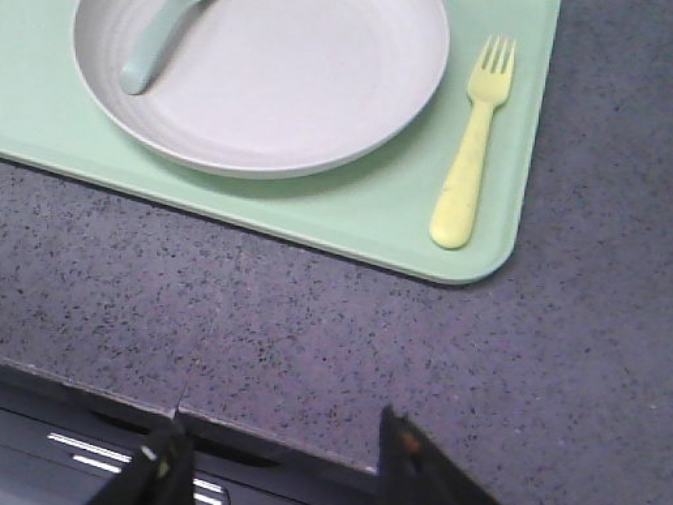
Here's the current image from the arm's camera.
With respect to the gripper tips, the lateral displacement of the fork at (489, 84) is 0.131 meters right.
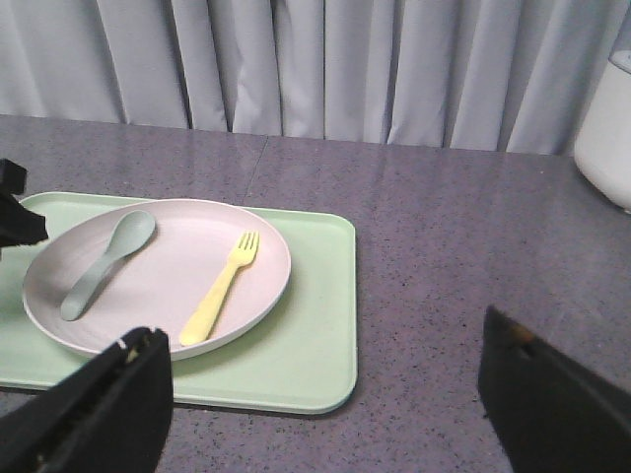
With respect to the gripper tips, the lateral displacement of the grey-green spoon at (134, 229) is 0.193 meters left.
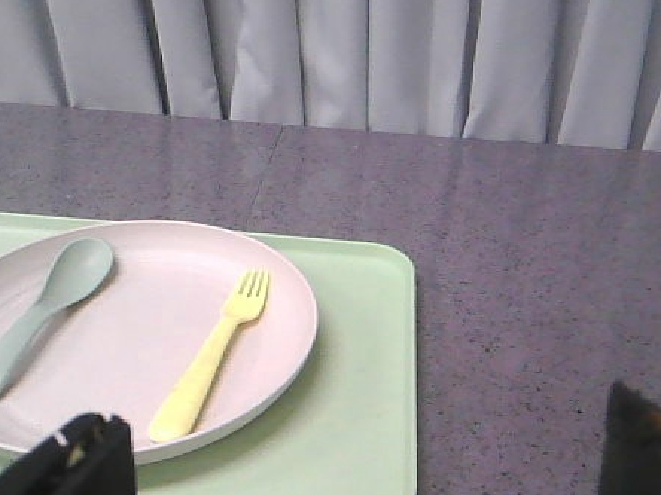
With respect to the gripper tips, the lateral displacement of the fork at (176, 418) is 0.098 meters left.
